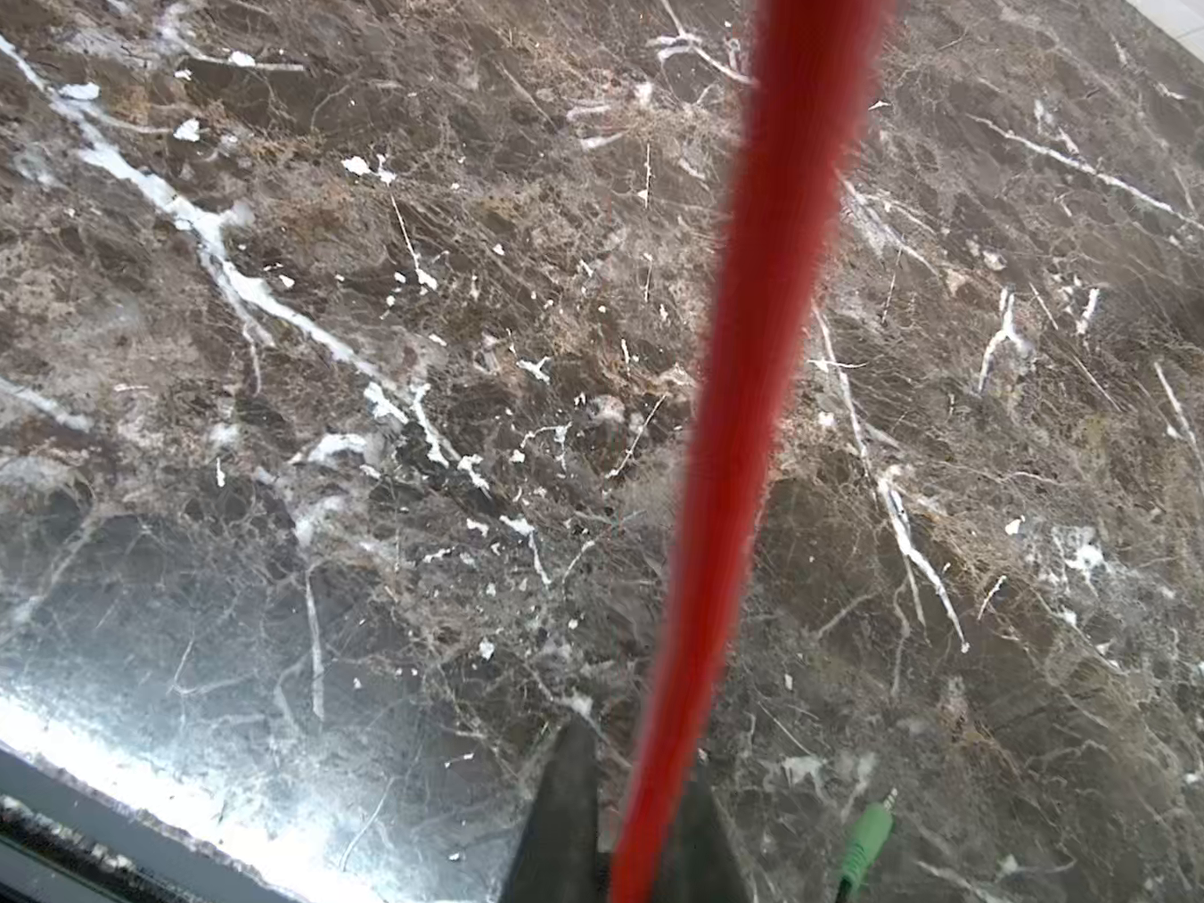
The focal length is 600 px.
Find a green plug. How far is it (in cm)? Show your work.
Position in the image: (872, 827)
Edge pixels: (843, 881), (890, 796)
Apparent span = sqrt((890 - 843)**2 + (881 - 796)**2) = 97 px
True span ~ 3.7 cm
Depth = focal length * true span / apparent span = 600 * 3.7 / 97 = 22.9 cm
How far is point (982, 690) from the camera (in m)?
0.275
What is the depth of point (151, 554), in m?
0.200
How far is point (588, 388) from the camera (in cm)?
26.0
